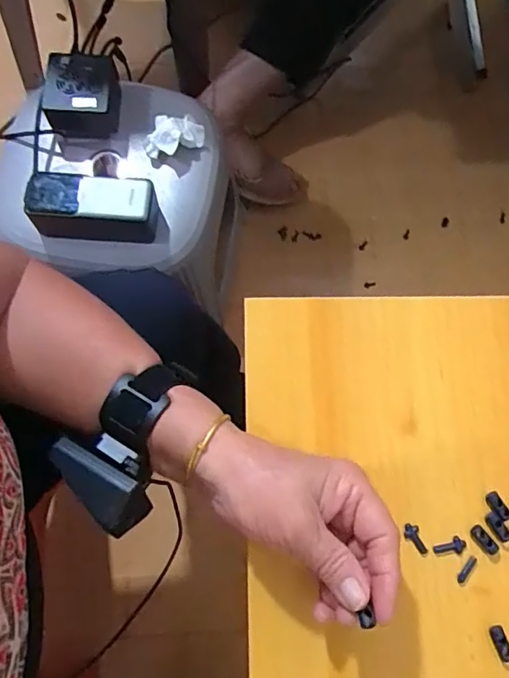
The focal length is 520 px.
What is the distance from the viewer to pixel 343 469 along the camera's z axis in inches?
11.32

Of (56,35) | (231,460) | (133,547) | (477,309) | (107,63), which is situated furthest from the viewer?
(56,35)

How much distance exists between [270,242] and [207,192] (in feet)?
1.08

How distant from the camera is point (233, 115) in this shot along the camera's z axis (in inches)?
32.49

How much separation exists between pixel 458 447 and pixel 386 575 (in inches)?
4.34

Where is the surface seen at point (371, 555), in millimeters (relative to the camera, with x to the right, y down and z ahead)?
(61, 113, 272)

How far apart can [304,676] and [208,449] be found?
0.15 m

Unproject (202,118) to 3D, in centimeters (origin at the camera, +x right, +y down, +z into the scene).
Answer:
(-6.0, -25.8, 60.1)

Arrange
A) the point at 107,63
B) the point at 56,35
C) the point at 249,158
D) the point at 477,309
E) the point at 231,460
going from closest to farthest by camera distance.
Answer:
the point at 231,460, the point at 477,309, the point at 107,63, the point at 249,158, the point at 56,35

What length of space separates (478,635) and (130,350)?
272 millimetres

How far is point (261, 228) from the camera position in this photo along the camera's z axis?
2.999 feet

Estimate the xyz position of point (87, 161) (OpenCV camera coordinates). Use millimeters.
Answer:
(-196, -208, 607)

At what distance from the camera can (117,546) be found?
0.74m

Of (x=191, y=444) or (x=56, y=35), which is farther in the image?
(x=56, y=35)

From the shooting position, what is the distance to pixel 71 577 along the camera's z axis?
2.378 feet

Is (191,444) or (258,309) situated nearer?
(191,444)

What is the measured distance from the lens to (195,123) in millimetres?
589

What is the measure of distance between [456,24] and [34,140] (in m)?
0.79

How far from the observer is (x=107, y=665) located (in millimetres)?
720

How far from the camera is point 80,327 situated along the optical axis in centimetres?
32.8

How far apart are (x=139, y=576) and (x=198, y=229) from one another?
0.50m

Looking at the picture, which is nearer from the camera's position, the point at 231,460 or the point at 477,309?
the point at 231,460

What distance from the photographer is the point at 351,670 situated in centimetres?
30.4
